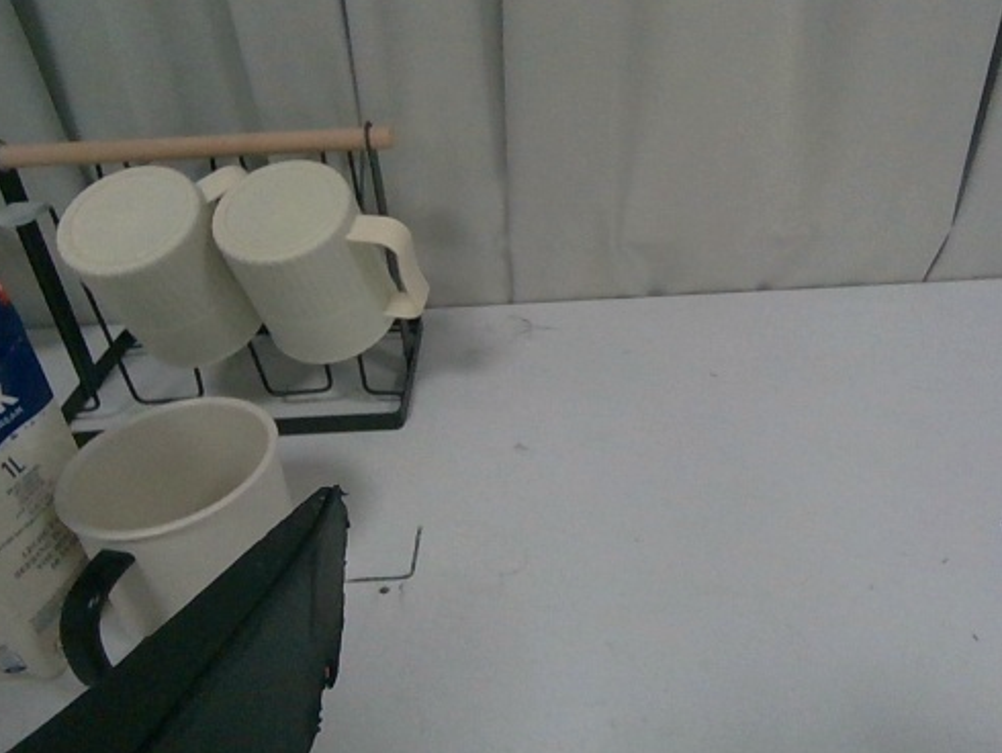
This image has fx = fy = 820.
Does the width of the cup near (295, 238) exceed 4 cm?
Yes.

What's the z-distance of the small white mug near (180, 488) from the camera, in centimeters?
About 41.8 cm.

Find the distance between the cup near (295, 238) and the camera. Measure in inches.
About 16.5 in.

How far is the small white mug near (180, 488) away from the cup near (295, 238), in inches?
About 5.6 in.

